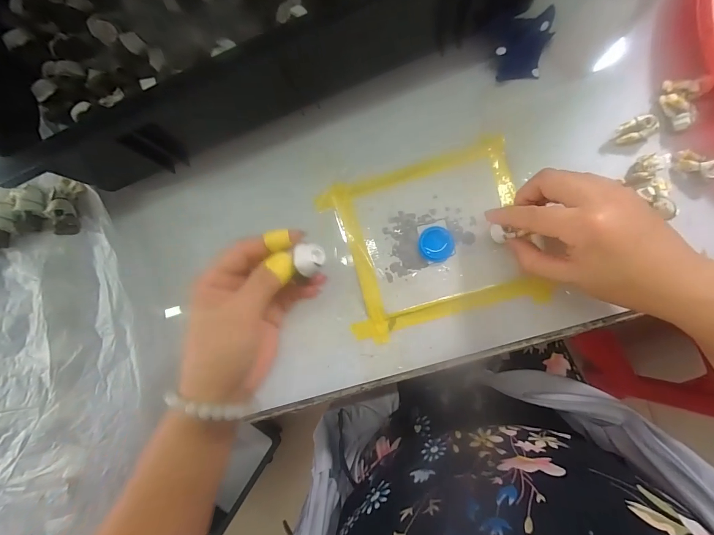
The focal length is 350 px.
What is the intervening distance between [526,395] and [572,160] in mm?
236

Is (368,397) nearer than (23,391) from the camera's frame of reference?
No

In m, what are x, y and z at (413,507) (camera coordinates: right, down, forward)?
(0.039, 0.169, 0.247)

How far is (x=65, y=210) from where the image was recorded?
0.31m

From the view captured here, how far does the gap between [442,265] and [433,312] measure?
0.04m

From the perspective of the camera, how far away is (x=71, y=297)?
0.32 meters

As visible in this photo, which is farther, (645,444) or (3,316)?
(3,316)

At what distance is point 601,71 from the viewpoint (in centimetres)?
30.2

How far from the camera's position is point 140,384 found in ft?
1.04

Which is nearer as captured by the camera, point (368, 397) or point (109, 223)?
point (109, 223)

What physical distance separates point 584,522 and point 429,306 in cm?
16.5

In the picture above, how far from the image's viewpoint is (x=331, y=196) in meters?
0.32

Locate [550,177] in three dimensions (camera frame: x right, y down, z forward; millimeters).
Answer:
(135, -63, 245)

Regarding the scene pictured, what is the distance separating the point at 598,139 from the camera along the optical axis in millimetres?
300

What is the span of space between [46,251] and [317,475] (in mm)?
333

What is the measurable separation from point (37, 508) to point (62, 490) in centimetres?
2.6

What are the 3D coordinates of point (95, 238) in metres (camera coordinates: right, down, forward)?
(-0.238, -0.026, 0.321)

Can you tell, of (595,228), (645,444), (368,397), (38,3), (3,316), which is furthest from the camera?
(368,397)

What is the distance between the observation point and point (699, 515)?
20.0cm

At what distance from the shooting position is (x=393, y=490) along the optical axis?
275 millimetres

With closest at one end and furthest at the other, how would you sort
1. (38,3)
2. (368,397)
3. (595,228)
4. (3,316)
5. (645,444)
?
(595,228), (645,444), (38,3), (3,316), (368,397)

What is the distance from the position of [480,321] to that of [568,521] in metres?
0.14

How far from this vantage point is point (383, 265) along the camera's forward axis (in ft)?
1.01
